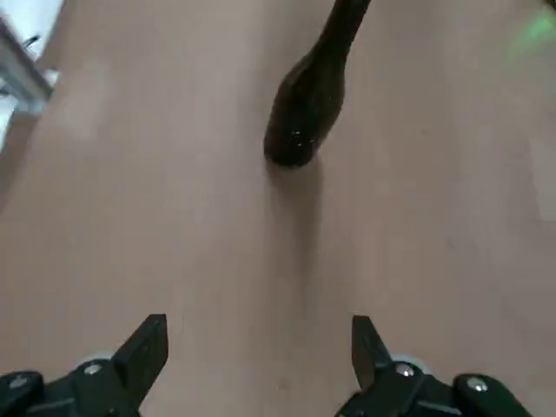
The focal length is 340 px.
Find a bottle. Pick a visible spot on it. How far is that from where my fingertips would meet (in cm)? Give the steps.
Where the fingertips would meet: at (261, 322), depth: about 15.6 cm
Bottle: at (309, 97), depth: about 39.1 cm
Forward = object depth - fingertip depth = 39.1 - 15.6 = 23.5 cm
Right of the fingertips: about 4.3 cm
Down from the fingertips: about -18.5 cm
Straight-line distance = sqrt(forward^2 + right^2 + down^2) = sqrt(23.5^2 + 4.3^2 + (-18.5)^2) = 30.2 cm
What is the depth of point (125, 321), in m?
0.44
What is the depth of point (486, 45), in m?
0.69
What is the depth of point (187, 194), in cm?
49.6
